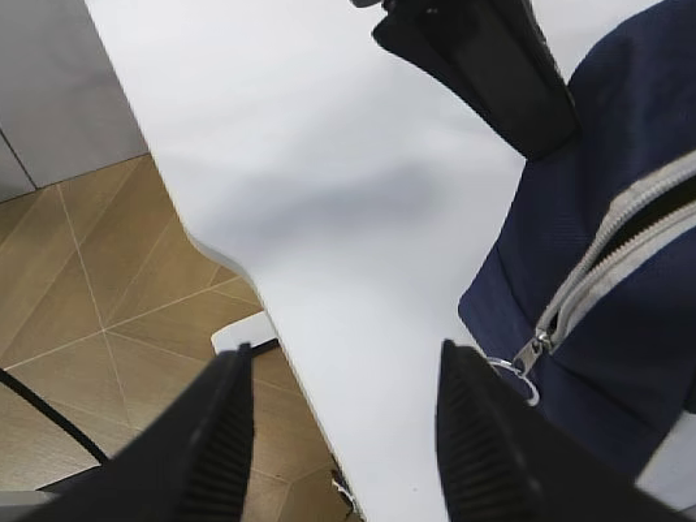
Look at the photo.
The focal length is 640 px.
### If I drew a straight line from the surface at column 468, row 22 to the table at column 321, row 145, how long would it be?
approx. 25 cm

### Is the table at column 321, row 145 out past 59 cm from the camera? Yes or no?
no

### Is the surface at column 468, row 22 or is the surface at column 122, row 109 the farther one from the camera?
the surface at column 122, row 109

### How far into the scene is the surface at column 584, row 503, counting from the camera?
approx. 7 cm

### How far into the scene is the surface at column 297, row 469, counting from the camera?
approx. 106 cm

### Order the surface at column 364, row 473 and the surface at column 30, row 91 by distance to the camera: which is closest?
the surface at column 364, row 473

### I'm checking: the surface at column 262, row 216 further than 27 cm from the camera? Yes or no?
yes

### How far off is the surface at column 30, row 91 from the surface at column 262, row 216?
approx. 102 cm

